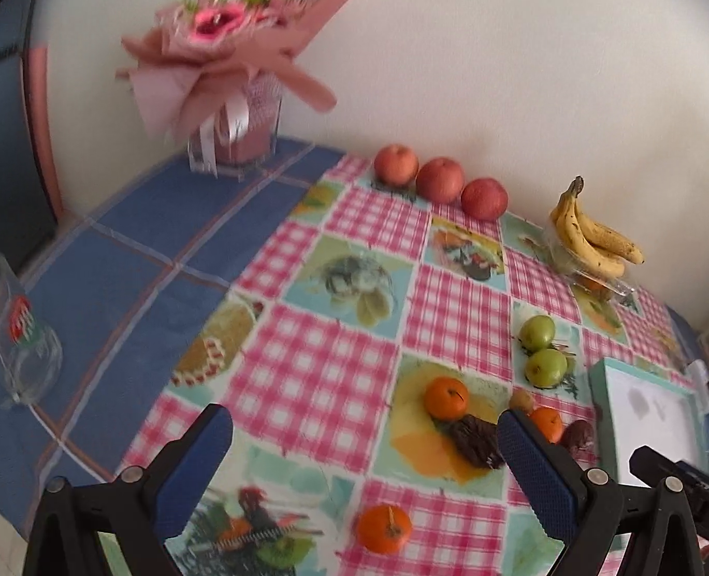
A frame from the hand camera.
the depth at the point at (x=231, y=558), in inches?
In this image, the depth of the point at (x=231, y=558) is roughly 5.4 in.
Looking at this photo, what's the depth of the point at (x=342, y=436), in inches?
In camera coordinates, the point at (x=342, y=436) has a depth of 8.6 in.
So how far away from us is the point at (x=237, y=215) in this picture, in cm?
Seen from the camera, the point at (x=237, y=215) lies at a depth of 37.5 cm.
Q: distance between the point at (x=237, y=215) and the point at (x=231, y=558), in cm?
Between the point at (x=237, y=215) and the point at (x=231, y=558), the distance is 36.2 cm.
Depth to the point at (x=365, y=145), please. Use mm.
The point at (x=365, y=145) is at a depth of 547 mm.
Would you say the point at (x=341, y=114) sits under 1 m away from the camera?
Yes
